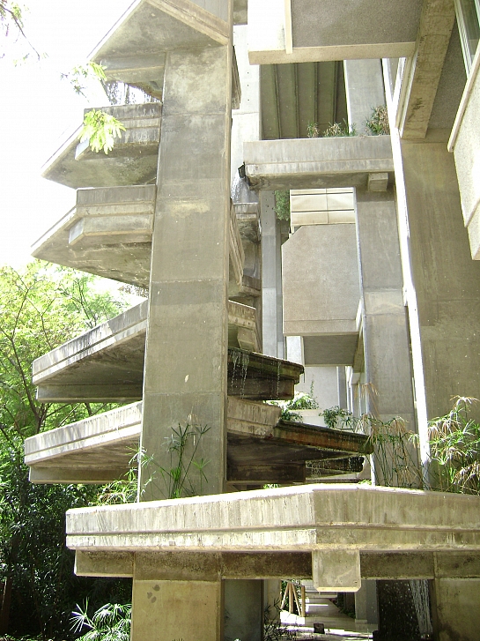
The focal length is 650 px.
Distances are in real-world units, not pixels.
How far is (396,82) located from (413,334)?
3580 mm

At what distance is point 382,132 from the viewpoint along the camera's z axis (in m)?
12.5

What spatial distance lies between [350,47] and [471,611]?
617 centimetres

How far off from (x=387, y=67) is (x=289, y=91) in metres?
13.2

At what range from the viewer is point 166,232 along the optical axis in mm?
7621

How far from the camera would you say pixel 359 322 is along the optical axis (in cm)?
1337

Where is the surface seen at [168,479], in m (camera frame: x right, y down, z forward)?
(-0.72, 1.61, 6.62)

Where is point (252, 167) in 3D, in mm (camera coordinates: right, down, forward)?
(222, -2741, 11758)

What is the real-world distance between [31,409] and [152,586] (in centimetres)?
968

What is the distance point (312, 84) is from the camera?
2195 centimetres

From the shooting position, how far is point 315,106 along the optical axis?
23.1 metres

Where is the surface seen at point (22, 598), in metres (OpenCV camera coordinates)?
(-4.43, 5.64, 13.30)

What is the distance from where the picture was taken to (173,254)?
296 inches

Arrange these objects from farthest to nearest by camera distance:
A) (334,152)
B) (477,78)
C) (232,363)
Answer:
1. (334,152)
2. (232,363)
3. (477,78)

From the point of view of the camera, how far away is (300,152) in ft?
39.0

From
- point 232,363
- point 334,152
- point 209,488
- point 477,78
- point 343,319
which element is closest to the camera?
point 477,78

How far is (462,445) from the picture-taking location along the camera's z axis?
21.9 feet

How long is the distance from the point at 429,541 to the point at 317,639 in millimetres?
7605

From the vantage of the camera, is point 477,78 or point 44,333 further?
point 44,333

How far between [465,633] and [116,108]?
7304 mm

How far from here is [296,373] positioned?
29.5ft

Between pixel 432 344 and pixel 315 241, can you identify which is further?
pixel 315 241
